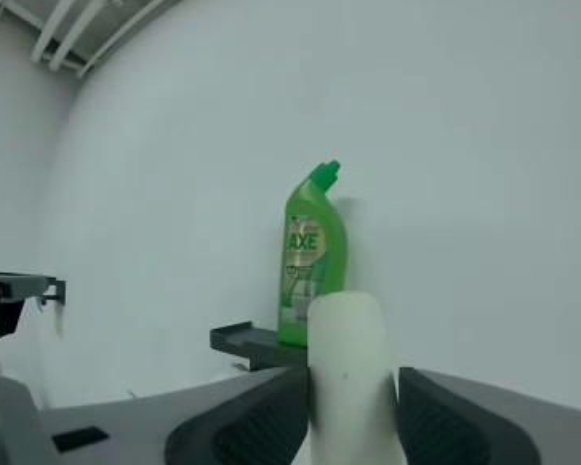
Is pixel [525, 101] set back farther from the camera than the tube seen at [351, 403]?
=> yes
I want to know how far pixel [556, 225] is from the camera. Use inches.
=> approximately 7.5 in
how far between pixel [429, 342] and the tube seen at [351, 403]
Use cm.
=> approximately 21.9 cm
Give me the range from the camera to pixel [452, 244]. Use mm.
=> approximately 256 mm
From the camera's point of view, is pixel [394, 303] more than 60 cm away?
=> no
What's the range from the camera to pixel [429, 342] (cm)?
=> approximately 24.5 cm
